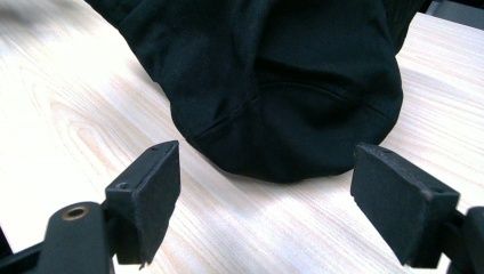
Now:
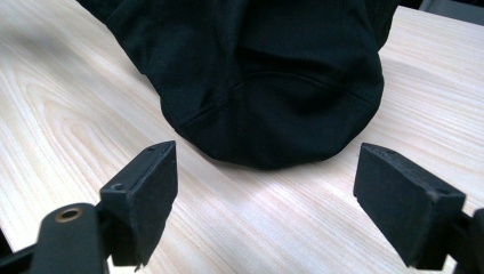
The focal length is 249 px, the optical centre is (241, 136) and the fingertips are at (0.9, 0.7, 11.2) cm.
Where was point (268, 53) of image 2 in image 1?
[287, 63]
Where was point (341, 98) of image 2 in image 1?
[358, 112]
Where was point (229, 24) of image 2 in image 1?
[249, 34]
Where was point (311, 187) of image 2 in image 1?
[324, 202]
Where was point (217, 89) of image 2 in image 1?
[232, 100]
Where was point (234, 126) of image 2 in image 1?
[249, 139]
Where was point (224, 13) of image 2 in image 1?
[243, 22]
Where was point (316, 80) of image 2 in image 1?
[334, 93]
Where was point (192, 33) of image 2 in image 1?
[208, 41]
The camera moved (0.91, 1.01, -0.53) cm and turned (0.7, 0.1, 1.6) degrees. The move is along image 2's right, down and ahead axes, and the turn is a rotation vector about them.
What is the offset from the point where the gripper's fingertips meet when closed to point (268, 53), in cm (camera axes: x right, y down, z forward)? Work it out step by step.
In image 1: (287, 63)
Lens distortion: small
With the camera's turn undone = (287, 63) rotated by (-0.7, -0.1, -1.6) degrees = (284, 65)
Shift in x = 284 - 268 = 16 px
Pixels from centre = 284 - 241 = 43 px
Depth = (focal length * move right - pixels from centre * move ahead) / shift = (249 * 0.91 - 43 * (-0.53)) / 16 = (226.59 - (-22.79)) / 16 = 249.38 / 16 = 15.6 cm
Right of the camera = (x - centre x) * depth / focal length = (268 - 241) * 15.6 / 249 = 1.7 cm
Down from the camera = (y - centre y) * depth / focal length = (53 - 136) * 15.6 / 249 = -5.2 cm
From the fingertips = (right, down, depth) - fingertips = (1.7, -5.2, 15.6) - (0.9, 0.7, 11.2) = (0.8, -5.9, 4.4) cm
Between the fingers? no
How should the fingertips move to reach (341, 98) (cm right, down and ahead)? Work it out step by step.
In image 1: (358, 112)
Lens distortion: small
With the camera's turn undone = (358, 112) rotated by (-0.7, -0.1, -1.6) degrees = (357, 112)
Shift in x = 357 - 341 = 16 px
Pixels from centre = 357 - 241 = 116 px
Depth = (focal length * move right - pixels from centre * move ahead) / shift = (249 * 0.91 - 116 * (-0.53)) / 16 = (226.59 - (-61.48)) / 16 = 288.07 / 16 = 18.0 cm
Right of the camera = (x - centre x) * depth / focal length = (341 - 241) * 18.0 / 249 = 7.2 cm
Down from the camera = (y - centre y) * depth / focal length = (98 - 136) * 18.0 / 249 = -2.7 cm
From the fingertips = (right, down, depth) - fingertips = (7.2, -2.7, 18.0) - (0.9, 0.7, 11.2) = (6.3, -3.4, 6.8) cm
Between the fingers? no
